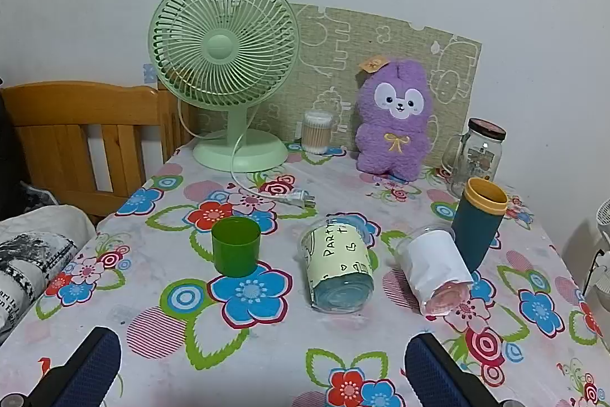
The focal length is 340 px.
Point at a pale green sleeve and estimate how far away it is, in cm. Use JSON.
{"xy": [336, 264], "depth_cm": 29.8}
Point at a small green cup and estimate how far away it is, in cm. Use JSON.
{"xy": [236, 246], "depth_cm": 34.2}
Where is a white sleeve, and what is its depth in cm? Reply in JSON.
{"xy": [436, 268], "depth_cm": 30.7}
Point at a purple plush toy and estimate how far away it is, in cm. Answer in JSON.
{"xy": [394, 119], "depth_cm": 53.8}
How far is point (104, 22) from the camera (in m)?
0.608
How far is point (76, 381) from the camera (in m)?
0.078
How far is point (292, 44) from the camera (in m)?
0.434
